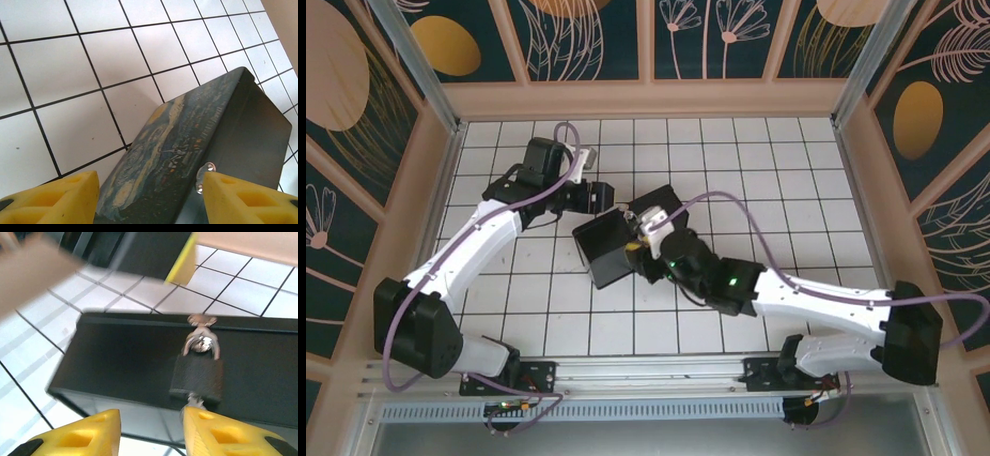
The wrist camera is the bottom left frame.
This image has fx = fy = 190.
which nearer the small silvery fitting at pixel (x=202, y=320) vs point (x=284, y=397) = Point (x=284, y=397).
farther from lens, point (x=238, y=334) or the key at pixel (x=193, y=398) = Point (x=238, y=334).
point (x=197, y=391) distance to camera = 4.7 inches.
